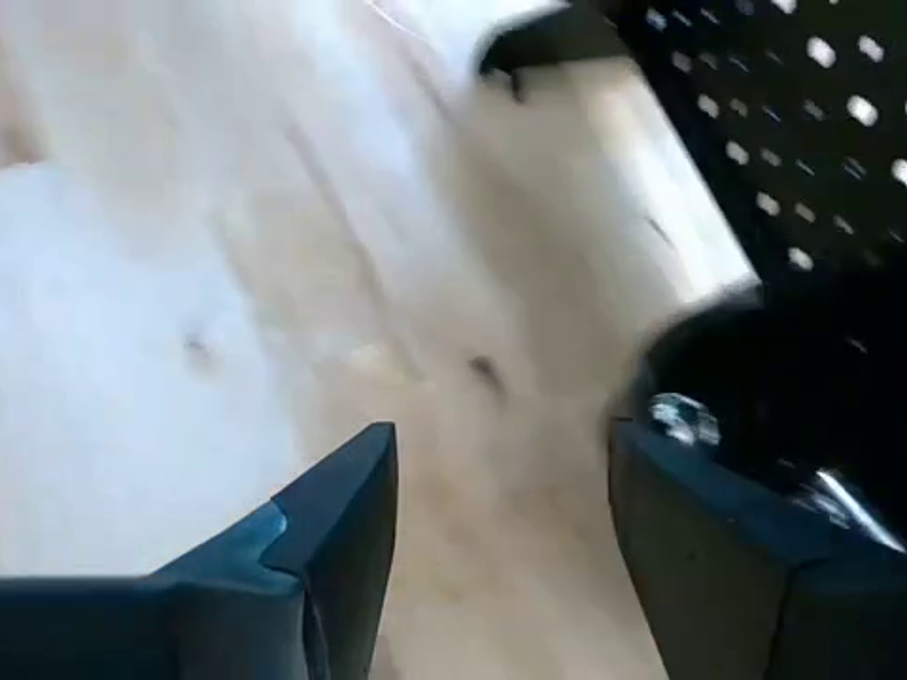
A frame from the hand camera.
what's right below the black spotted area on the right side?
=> a dark, rounded object with some shiny bits in it is just below it.
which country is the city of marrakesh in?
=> marrakesh is in morocco.
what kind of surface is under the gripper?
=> it's a light, wood-look surface with a few dark knots.
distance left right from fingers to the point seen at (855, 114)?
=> 12 centimeters to the right
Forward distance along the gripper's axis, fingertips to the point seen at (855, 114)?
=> approx. 11 centimeters
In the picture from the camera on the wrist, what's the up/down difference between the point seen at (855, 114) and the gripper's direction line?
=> 6 centimeters up
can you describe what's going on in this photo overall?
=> it's a blurry close-up looking past two dark gripper fingers at a pale, wood-look surface. on the right there's a dark rounded thing with shiny bits in it, and above that a black panel dotted with light holes or spots. a small dark object also sticks into view near the top.
